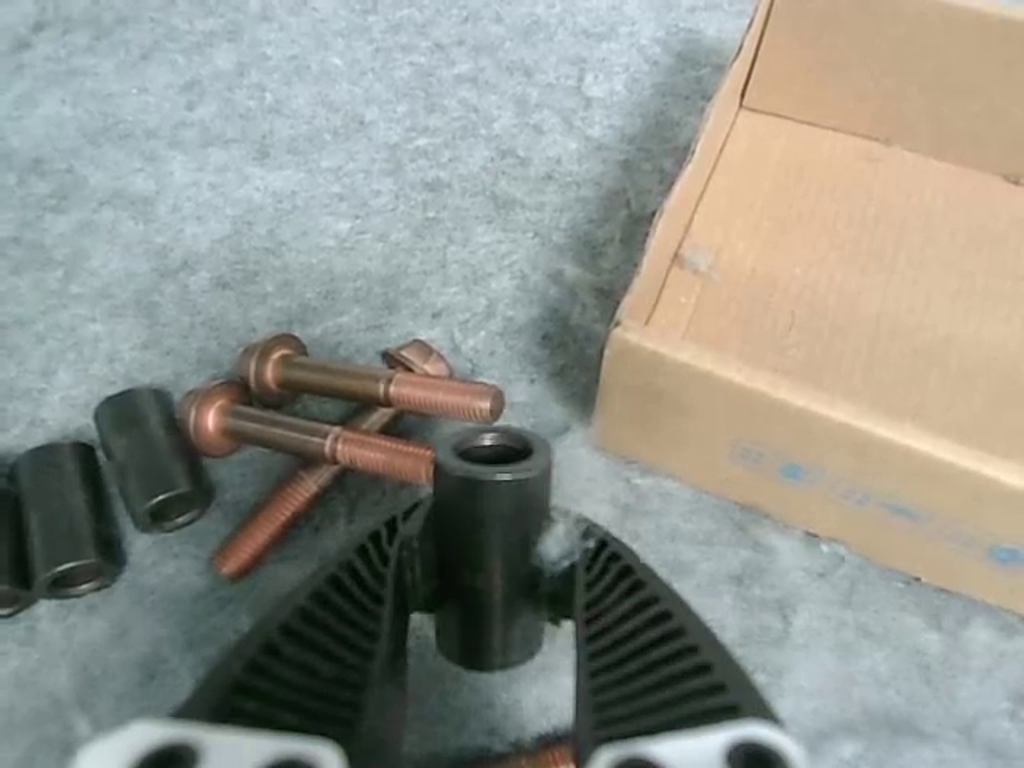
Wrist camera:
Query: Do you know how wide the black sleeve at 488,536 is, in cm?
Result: approximately 1.9 cm
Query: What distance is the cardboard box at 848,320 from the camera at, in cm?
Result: approximately 20.9 cm
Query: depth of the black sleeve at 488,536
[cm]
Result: approximately 11.1 cm
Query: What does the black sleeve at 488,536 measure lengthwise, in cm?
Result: approximately 4.0 cm
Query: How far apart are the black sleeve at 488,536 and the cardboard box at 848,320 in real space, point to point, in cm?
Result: approximately 14.5 cm
